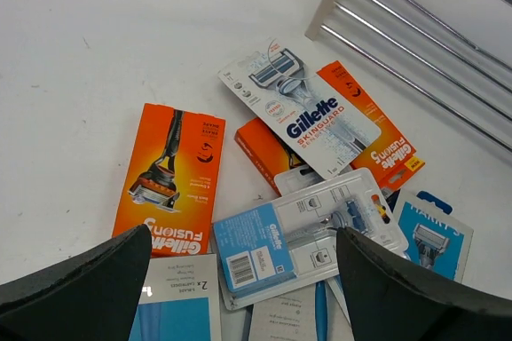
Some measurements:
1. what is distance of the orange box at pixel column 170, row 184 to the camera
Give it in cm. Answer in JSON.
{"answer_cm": 39.1}
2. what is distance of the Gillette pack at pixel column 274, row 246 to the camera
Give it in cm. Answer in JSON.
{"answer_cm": 35.9}
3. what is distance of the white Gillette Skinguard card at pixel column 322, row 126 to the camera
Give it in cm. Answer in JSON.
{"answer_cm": 42.9}
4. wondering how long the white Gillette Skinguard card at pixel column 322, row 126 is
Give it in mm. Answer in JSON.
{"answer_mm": 197}
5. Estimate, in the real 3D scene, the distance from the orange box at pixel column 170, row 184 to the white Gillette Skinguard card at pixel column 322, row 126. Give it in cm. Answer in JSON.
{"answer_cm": 19.5}
